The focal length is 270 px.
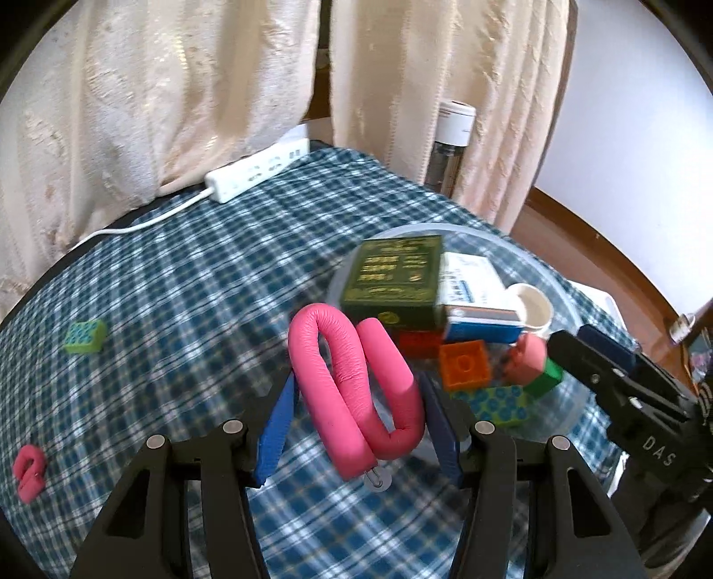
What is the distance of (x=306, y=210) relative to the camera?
0.319 metres

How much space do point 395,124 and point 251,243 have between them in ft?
1.265

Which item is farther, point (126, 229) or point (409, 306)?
point (126, 229)

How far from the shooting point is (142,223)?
305 millimetres

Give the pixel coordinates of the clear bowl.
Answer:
(575, 401)

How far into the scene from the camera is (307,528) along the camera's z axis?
4.69 inches

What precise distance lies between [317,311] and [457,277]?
0.461 feet

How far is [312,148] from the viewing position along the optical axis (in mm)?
452

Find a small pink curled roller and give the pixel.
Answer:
(29, 472)

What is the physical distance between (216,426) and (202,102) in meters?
0.443

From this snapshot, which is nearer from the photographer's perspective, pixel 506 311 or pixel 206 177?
pixel 506 311

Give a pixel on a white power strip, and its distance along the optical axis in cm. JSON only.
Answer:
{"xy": [259, 169], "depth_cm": 35.3}

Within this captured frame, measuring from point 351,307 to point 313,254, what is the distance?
10.9 centimetres

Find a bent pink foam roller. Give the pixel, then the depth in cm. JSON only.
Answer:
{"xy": [352, 383], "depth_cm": 10.7}

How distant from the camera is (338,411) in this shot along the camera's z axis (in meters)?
0.097

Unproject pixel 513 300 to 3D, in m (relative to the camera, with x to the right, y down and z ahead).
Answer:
(0.141, -0.001, 0.220)

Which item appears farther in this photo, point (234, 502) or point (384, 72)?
point (384, 72)

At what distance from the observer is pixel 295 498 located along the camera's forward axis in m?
0.132

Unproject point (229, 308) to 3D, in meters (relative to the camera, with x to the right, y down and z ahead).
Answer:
(-0.111, 0.006, 0.219)

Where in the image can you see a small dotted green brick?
(85, 336)

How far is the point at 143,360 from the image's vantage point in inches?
7.02

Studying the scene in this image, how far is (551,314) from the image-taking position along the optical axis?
0.199 meters
